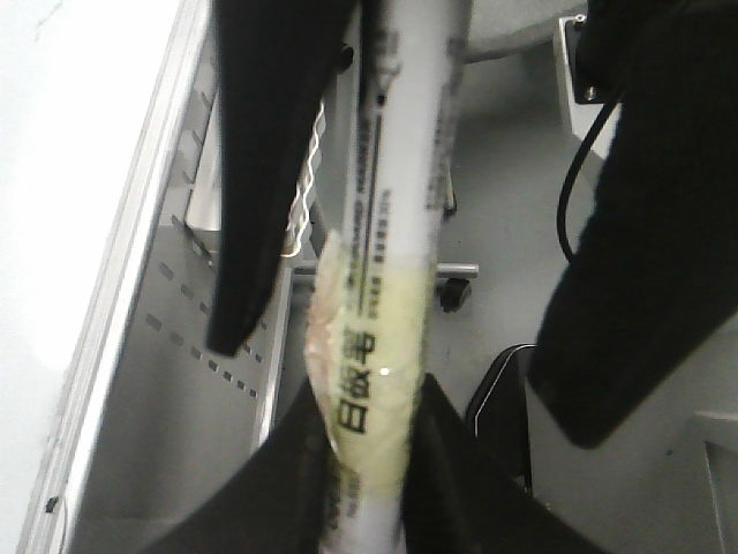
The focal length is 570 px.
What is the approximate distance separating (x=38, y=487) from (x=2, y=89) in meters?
0.180

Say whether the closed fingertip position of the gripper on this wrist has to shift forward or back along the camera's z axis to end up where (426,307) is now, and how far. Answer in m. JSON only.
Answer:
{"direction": "back", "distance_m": 0.021}

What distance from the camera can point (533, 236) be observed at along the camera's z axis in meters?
1.239

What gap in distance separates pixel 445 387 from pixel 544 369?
1048 millimetres

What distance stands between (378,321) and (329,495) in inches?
1.10

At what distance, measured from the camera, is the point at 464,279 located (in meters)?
1.164

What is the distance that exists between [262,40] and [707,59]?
0.054 meters

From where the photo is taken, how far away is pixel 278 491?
7.2 centimetres

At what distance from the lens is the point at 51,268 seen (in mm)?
262

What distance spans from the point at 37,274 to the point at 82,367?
0.152 ft

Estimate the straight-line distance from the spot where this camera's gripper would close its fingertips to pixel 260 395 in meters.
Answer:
0.594

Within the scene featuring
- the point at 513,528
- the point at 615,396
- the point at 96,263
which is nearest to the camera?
the point at 513,528

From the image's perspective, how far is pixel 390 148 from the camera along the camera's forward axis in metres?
0.084

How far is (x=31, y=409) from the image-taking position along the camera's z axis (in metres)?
0.241

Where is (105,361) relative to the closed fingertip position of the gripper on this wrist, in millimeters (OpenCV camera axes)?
(-120, 16, 145)

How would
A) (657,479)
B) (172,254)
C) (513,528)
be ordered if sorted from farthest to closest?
(657,479) → (172,254) → (513,528)

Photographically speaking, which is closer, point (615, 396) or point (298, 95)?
point (298, 95)

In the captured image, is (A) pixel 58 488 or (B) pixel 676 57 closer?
(B) pixel 676 57

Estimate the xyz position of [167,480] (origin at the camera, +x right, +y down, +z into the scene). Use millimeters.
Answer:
(-155, 174, 439)

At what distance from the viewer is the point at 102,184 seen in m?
0.288

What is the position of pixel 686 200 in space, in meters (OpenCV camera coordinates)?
(0.041, -0.007, 0.075)

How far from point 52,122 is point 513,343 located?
997 millimetres

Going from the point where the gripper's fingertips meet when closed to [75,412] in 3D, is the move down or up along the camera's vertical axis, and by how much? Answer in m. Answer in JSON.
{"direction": "down", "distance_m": 0.036}

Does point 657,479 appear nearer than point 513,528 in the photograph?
No

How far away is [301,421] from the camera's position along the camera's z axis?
91 millimetres

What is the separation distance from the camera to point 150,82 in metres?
0.322

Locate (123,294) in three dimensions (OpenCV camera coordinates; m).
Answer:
(-0.118, 0.020, 0.275)
